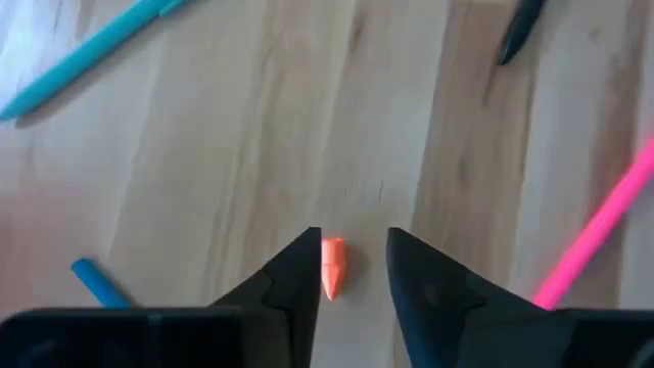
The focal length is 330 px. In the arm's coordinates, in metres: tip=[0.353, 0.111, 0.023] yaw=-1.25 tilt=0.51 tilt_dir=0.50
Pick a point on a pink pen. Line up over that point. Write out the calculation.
Pink pen: pixel (618, 200)
Where the gripper would land: (360, 242)
Error right in the picture ≈ 0.108 m
Error up in the picture ≈ 0.018 m
Picture right, in the arm's axes = (cos(yaw), sin(yaw)) = (cos(-1.25), sin(-1.25)) = (0.315, -0.949)
Picture up, in the arm's axes = (-sin(yaw), cos(yaw)) = (0.949, 0.315)
Move = error right × picture right + error up × picture up = 0.108 × (0.315, -0.949) + 0.018 × (0.949, 0.315) = (0.051, -0.097) m
Goal = tip + move = (0.353, 0.111) + (0.051, -0.097) = (0.404, 0.014) m
Length of the move = √(0.051² + (-0.097)²) = 0.110 m
Lined up before moving (within 0.02 m)? 0.110 ≥ 0.02, so no
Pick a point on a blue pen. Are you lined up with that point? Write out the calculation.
Blue pen: pixel (51, 78)
Where the gripper would land: (360, 242)
Error right in the picture ≈ -0.151 m
Error up in the picture ≈ 0.081 m
Picture right, in the arm's axes = (cos(yaw), sin(yaw)) = (cos(-1.25), sin(-1.25)) = (0.315, -0.949)
Picture up, in the arm's axes = (-sin(yaw), cos(yaw)) = (0.949, 0.315)
Move = error right × picture right + error up × picture up = -0.151 × (0.315, -0.949) + 0.081 × (0.949, 0.315) = (0.029, 0.169) m
Goal = tip + move = (0.353, 0.111) + (0.029, 0.169) = (0.382, 0.280) m
Length of the move = √(0.029² + 0.169²) = 0.171 m
Lined up (within 0.02 m)? 0.171 ≥ 0.02, so no
